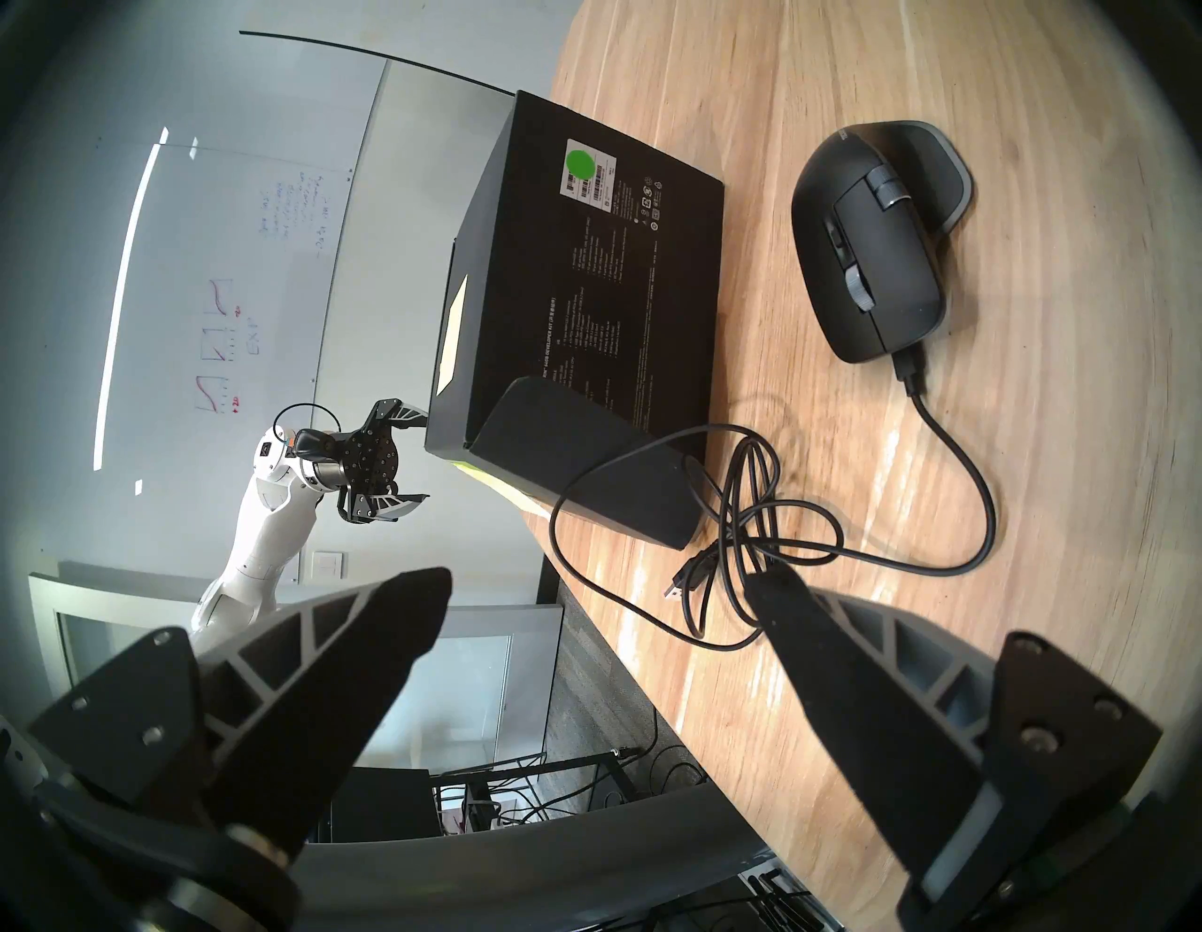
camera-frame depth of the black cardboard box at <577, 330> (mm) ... 258
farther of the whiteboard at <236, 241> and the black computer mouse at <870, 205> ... whiteboard
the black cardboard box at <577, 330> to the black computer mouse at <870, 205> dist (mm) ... 154
